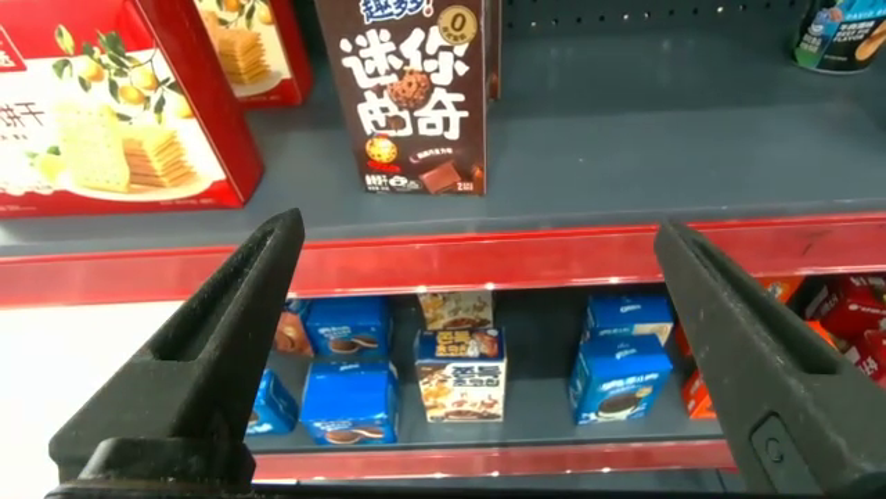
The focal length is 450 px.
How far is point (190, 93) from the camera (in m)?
0.263
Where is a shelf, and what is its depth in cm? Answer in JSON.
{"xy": [625, 139], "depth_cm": 34.8}
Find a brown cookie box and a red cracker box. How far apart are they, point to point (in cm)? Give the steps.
Brown cookie box: at (409, 96), depth ≈ 25.9 cm
Red cracker box: at (112, 118), depth ≈ 26.8 cm
Difference across the image ≈ 17.8 cm
Depth difference = 26.8 - 25.9 = 0.9 cm
Distance = √(difference across the image² + depth difference²) = √(17.8² + 0.9²) = 17.8 cm
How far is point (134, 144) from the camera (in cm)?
27.9
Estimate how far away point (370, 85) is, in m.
0.255
